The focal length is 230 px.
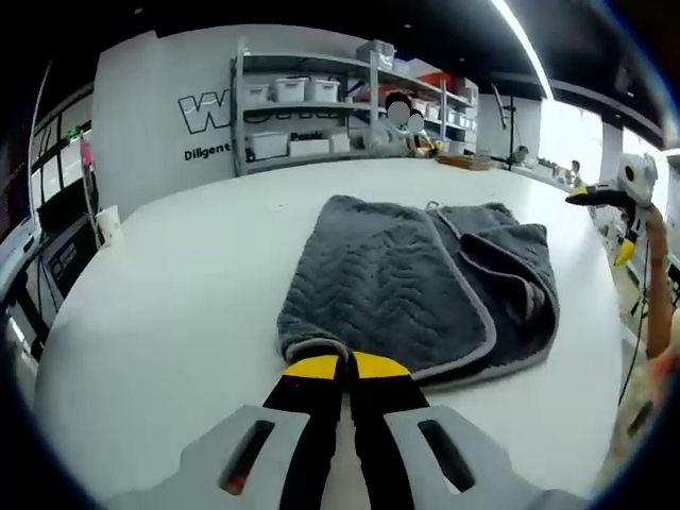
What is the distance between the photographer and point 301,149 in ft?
7.140

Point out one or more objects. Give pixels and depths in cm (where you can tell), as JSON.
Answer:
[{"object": "smooth white bench", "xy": [159, 309], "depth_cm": 17.5}, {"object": "bench stand metal shelves", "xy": [308, 106], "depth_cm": 185.9}, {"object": "dark grey towel", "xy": [414, 281], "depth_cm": 18.4}, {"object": "white wall panel", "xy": [159, 112]}]

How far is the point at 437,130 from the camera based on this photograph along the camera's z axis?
3.084 meters

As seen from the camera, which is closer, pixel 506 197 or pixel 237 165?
pixel 506 197

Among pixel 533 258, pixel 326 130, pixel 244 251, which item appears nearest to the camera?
pixel 533 258

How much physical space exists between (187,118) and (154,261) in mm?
2416

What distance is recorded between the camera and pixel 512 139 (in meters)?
1.467

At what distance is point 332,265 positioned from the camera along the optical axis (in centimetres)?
21.1

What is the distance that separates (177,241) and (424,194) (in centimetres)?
54.4

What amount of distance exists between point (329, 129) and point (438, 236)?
9.198 ft

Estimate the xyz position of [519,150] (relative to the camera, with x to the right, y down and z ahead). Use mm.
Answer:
(3484, -2091, 3124)

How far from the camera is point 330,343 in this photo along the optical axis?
11.7 centimetres

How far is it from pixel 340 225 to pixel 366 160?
954mm

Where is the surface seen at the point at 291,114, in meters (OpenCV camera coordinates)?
(-0.635, -1.694, 2.281)

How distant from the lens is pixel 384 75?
221.0 cm

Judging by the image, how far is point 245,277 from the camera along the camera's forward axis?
0.230 meters

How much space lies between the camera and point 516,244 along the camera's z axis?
21.7cm

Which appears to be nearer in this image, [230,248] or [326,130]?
[230,248]
